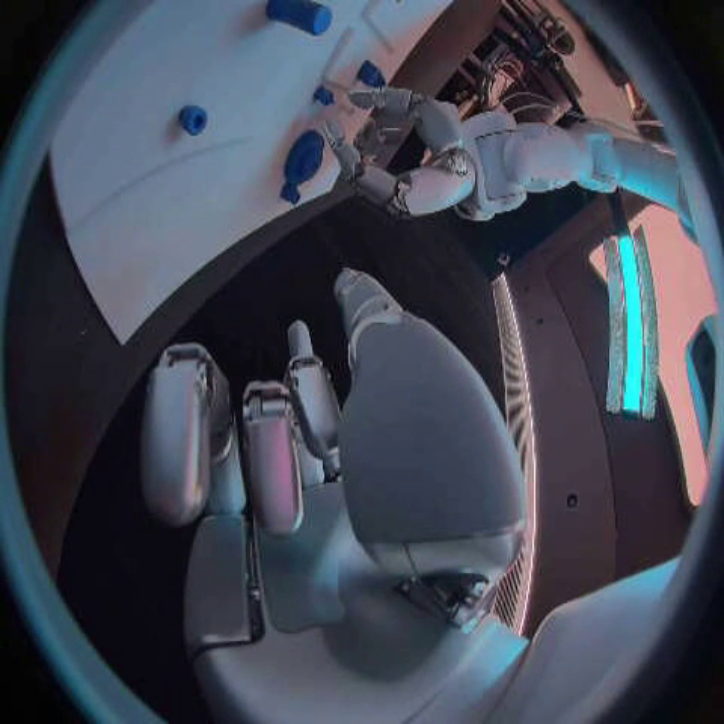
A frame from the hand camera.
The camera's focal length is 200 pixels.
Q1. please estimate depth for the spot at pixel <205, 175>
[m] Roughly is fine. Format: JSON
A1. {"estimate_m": 0.11}

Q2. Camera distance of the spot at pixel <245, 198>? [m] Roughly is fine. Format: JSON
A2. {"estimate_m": 0.17}

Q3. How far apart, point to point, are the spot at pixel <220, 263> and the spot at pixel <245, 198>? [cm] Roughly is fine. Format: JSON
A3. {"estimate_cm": 9}

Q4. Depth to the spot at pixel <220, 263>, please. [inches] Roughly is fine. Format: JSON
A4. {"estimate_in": 9}

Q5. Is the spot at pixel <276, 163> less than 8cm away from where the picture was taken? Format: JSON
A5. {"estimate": false}

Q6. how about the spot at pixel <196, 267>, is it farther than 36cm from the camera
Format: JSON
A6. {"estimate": false}

